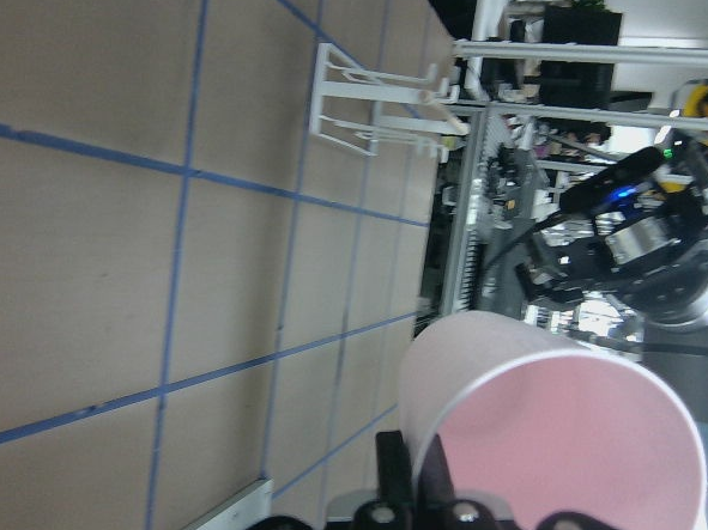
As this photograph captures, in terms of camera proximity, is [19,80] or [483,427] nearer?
[483,427]

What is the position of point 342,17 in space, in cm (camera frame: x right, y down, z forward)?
(-1.6, -32.6, 72.7)

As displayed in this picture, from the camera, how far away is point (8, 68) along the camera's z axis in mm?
378

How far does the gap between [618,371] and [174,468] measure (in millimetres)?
557

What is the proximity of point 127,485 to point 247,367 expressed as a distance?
19.1cm

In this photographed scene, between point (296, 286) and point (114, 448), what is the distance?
31.1 cm

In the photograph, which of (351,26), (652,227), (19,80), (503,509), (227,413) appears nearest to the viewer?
(503,509)

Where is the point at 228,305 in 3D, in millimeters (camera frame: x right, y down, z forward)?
(-144, 47, 639)

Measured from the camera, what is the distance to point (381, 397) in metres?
1.135

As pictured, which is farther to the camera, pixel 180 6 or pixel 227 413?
pixel 227 413

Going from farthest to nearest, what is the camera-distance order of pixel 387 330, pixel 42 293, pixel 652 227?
pixel 387 330 → pixel 42 293 → pixel 652 227

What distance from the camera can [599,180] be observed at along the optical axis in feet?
1.448

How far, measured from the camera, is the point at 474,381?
5.51 inches

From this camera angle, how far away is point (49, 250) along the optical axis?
16.98 inches

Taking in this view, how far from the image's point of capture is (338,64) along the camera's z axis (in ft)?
2.441

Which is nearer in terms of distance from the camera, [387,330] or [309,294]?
[309,294]

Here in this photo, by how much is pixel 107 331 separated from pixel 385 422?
0.785m

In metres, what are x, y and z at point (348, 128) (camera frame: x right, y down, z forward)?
(-0.009, -0.197, 0.800)

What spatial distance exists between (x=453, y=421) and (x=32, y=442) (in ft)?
1.257

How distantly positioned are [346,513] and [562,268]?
0.965 feet

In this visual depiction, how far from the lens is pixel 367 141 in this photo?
0.858 m

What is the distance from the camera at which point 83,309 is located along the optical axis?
1.535ft

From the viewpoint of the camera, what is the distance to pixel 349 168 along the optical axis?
830mm
